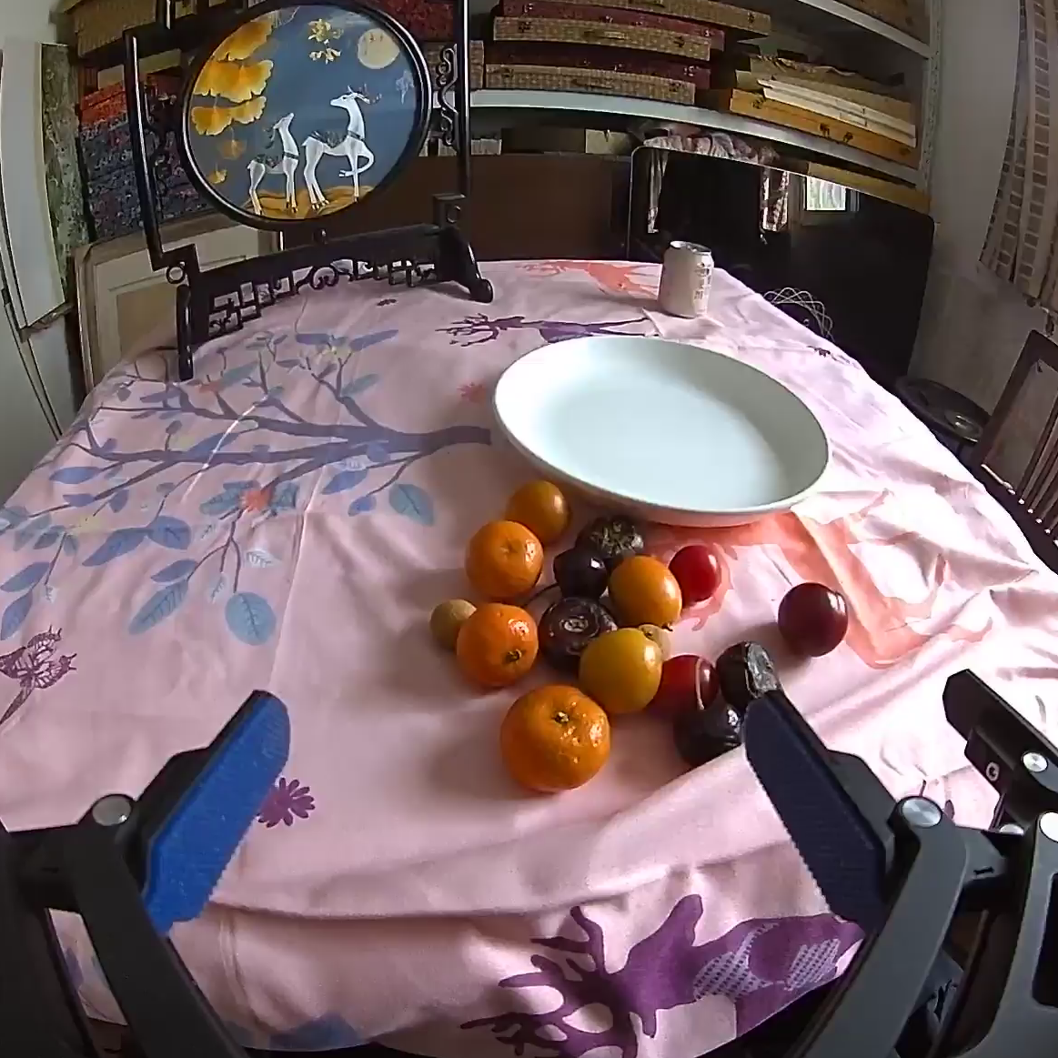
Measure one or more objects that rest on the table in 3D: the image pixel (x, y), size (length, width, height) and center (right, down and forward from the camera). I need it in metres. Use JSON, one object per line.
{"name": "yellow round fruit", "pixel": [621, 669], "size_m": [0.031, 0.030, 0.038], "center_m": [0.039, 0.068, 0.236]}
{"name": "red tomato", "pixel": [688, 682], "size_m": [0.027, 0.023, 0.022], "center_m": [0.069, 0.074, 0.241]}
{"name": "red tomato", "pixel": [813, 619], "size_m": [0.039, 0.026, 0.031], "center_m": [0.148, 0.051, 0.266]}
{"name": "red tomato", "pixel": [696, 568], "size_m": [0.025, 0.021, 0.025], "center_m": [0.088, 0.027, 0.294]}

